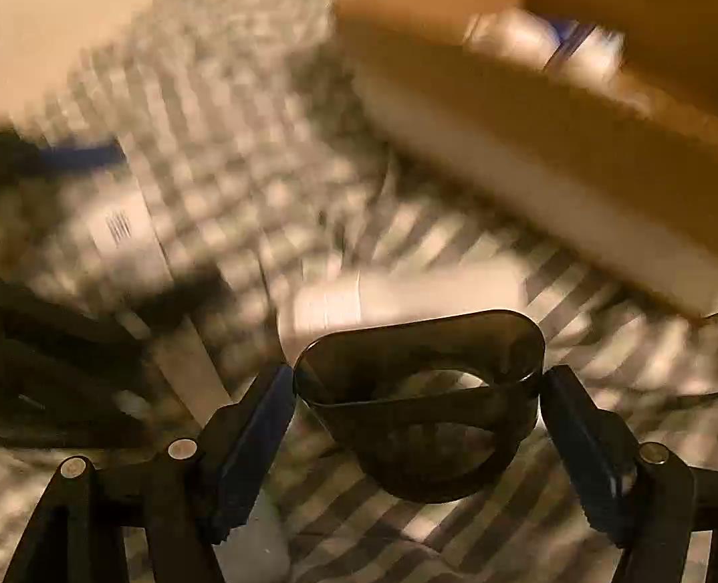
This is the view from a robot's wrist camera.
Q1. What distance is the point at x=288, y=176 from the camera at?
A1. 0.238 m

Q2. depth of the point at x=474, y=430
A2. 0.107 m

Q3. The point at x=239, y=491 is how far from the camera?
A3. 0.075 m

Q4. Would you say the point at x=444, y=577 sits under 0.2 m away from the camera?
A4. yes

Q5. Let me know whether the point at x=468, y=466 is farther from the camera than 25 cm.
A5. no

